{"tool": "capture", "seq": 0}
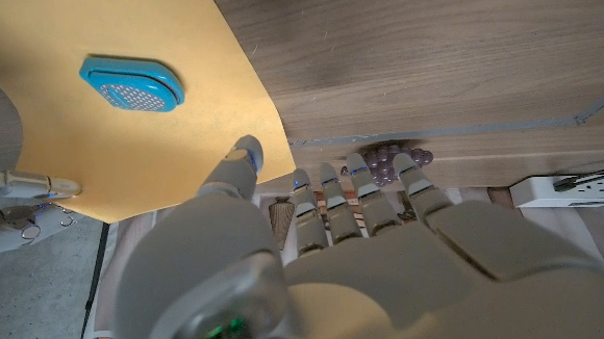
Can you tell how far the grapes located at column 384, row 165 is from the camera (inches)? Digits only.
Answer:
13.5
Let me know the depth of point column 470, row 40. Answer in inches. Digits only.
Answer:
7.8
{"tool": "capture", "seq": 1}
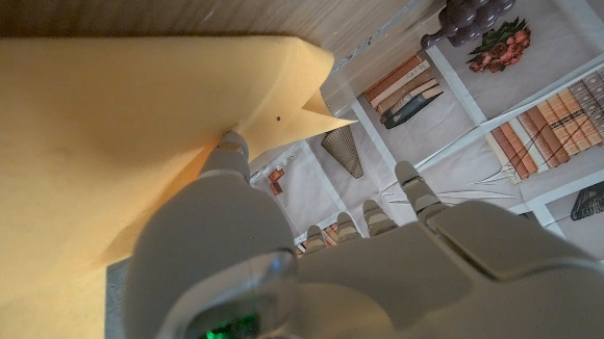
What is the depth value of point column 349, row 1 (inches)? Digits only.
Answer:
5.9
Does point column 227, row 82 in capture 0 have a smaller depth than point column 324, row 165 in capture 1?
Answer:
yes
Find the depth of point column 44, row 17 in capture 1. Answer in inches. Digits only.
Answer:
2.6
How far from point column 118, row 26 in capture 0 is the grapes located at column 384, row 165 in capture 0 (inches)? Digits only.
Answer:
12.9
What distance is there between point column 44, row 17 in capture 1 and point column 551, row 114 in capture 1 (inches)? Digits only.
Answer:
25.5
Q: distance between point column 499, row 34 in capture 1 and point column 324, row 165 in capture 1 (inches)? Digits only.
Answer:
16.0
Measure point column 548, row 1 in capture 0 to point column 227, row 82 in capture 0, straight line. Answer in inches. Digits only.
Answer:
10.7
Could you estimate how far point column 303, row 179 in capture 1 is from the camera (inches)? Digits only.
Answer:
22.6
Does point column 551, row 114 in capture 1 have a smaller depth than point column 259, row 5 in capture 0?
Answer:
no
